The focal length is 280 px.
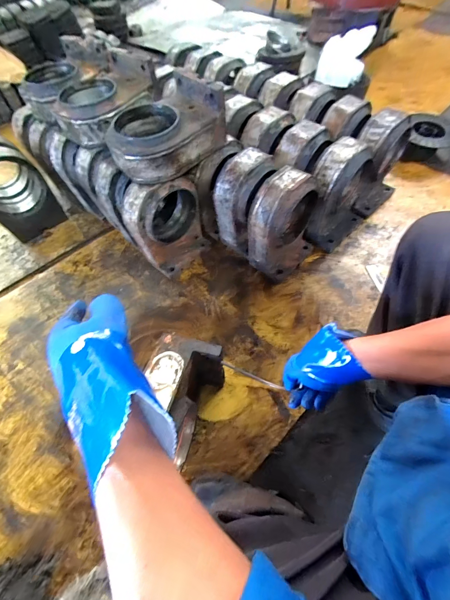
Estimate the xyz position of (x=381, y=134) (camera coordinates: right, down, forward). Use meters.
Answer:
(0.516, -0.544, 0.921)

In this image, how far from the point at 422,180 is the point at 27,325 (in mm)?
1672

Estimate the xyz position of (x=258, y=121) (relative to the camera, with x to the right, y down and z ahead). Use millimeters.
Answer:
(111, -596, 936)

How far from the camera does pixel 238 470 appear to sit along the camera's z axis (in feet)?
2.175

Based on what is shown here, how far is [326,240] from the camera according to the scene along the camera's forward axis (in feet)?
3.362

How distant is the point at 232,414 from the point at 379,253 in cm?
76.7

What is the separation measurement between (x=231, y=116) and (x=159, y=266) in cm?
59.5

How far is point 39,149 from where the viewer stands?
1051 millimetres

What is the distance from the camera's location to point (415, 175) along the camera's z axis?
4.137 feet

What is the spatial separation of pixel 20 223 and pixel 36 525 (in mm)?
981

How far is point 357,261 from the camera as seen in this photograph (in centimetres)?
99.7

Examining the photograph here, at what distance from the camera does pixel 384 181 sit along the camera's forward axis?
4.009 feet

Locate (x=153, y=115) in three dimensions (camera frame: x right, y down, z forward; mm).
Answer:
(-204, -524, 795)

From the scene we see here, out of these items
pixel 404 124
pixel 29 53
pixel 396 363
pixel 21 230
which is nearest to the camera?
pixel 396 363

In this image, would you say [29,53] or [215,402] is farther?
[29,53]

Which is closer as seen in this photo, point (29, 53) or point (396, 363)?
point (396, 363)

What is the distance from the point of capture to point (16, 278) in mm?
1030

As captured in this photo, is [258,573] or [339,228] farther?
[339,228]

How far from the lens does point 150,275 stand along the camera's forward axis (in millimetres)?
990

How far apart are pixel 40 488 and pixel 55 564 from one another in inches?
6.22

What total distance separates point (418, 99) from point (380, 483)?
237.3 centimetres

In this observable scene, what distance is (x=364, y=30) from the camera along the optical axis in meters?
1.318

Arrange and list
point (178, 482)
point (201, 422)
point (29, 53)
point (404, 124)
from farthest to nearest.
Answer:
point (29, 53) > point (404, 124) > point (201, 422) > point (178, 482)
